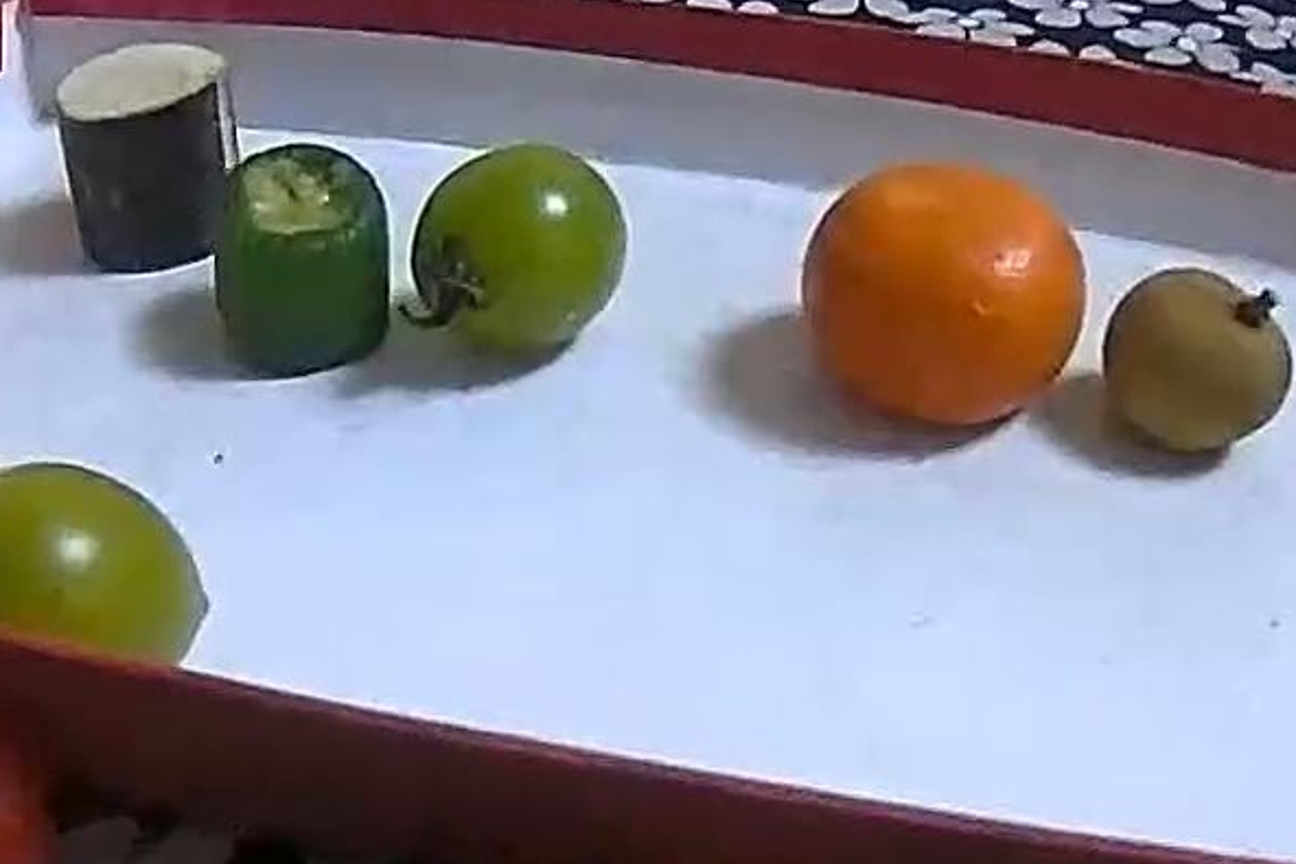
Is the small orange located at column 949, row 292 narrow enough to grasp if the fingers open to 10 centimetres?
Yep
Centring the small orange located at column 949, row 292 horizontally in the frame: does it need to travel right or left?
left
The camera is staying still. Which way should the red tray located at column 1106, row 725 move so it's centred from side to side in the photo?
left
